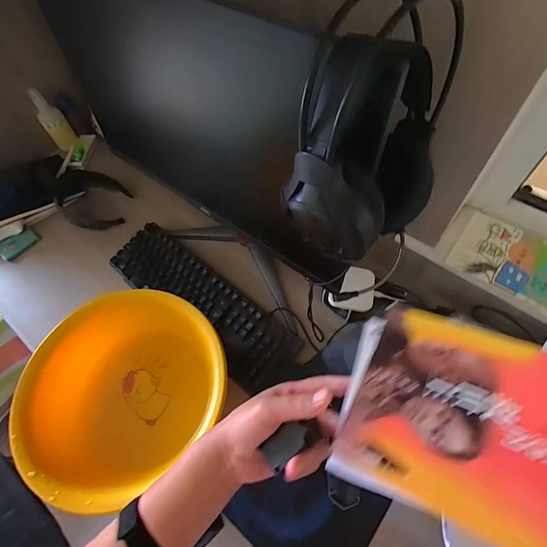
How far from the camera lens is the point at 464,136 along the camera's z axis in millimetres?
408

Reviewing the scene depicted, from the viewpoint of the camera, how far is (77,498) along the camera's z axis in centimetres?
43.6

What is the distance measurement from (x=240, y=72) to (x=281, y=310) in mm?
559

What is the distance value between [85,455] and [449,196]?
27.02 inches

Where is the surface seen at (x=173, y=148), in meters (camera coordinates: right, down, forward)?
(-0.229, -0.285, 0.768)

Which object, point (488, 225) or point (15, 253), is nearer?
point (488, 225)

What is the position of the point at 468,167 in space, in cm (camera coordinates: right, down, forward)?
(25.4, -13.8, 43.9)

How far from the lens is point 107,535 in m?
0.298

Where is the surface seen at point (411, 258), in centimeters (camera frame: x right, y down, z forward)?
(26.8, -2.9, 65.2)

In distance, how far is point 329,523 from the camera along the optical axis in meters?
0.482

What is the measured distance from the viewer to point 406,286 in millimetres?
681

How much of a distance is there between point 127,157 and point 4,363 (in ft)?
2.964

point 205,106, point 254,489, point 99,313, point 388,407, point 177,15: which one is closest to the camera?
point 388,407

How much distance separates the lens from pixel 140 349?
0.618m

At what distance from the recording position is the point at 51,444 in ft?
1.660

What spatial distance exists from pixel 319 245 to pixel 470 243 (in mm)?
380

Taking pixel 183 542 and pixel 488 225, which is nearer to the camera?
pixel 183 542

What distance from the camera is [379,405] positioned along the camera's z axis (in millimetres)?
282

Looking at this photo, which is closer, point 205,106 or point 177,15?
point 177,15

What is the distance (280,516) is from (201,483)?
256 mm

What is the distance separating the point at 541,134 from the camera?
0.467 m

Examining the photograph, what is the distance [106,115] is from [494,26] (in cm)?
61.9

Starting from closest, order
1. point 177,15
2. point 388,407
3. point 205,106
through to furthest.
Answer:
point 388,407, point 177,15, point 205,106
